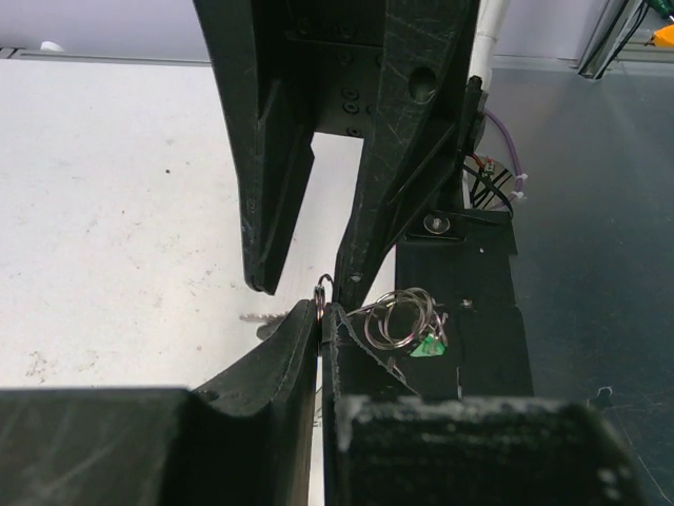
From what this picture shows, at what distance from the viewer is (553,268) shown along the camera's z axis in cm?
51.0

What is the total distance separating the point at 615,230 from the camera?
54.0 centimetres

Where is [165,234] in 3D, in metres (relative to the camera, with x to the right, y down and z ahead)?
(-0.204, -0.022, 0.544)

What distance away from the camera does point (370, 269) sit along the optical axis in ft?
0.512

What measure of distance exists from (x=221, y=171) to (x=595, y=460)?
0.609m

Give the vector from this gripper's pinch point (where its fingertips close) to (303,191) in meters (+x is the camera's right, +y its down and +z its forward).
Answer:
(-0.008, -0.044, 0.037)

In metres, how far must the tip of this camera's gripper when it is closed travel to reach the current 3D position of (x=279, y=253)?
0.034

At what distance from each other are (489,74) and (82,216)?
0.497 metres

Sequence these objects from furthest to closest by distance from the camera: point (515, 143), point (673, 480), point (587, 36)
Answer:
point (587, 36)
point (515, 143)
point (673, 480)

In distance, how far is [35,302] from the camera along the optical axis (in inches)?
19.35

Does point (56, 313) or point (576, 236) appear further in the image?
point (576, 236)

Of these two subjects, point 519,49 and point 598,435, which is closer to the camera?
point 598,435

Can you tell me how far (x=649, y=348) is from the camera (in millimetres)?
453

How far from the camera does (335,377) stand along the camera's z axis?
0.084 m

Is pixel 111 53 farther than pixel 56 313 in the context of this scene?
Yes

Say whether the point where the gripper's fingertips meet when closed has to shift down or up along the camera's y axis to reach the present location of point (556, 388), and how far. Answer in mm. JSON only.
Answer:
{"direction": "down", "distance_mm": 110}

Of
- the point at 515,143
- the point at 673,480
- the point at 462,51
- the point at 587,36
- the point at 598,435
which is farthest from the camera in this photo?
the point at 587,36

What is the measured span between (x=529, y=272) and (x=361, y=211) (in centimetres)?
41.7

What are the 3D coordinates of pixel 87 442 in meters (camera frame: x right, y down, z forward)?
(-0.017, 0.013, 0.031)

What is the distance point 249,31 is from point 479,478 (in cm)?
13.6

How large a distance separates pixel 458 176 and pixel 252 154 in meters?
0.466

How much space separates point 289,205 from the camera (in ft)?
0.569

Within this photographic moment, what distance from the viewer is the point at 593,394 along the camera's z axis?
0.426m

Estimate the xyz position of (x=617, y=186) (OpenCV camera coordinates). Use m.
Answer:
(0.362, -0.086, 0.583)

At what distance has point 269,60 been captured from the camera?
0.144 m

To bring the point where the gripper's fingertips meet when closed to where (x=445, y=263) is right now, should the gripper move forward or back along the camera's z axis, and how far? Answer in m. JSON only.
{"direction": "forward", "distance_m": 0.361}

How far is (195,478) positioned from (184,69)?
0.806 metres
